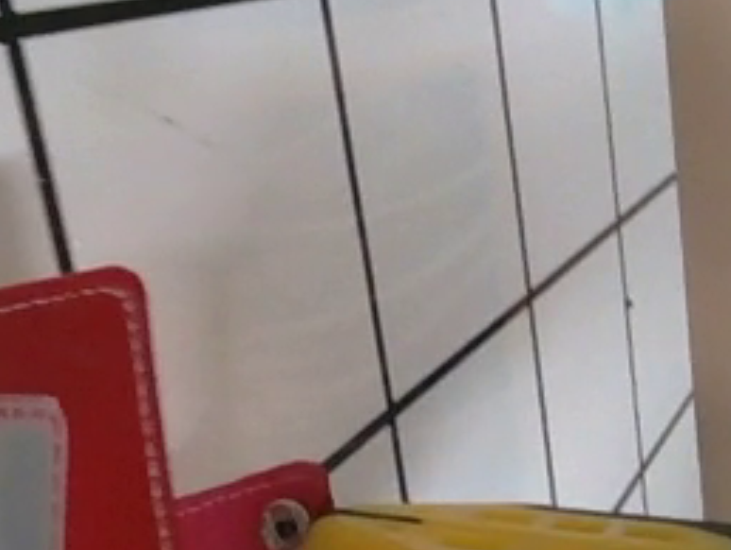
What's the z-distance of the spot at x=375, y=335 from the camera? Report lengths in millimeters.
269 millimeters

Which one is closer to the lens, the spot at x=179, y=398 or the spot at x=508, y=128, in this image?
The spot at x=179, y=398

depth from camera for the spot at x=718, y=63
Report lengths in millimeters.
563 millimeters

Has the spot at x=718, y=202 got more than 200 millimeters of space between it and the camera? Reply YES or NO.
YES

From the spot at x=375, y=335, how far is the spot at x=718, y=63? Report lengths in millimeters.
348 millimeters

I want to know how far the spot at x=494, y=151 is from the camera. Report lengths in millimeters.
339 millimeters

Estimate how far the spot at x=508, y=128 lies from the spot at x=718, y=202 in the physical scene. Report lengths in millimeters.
258 millimeters

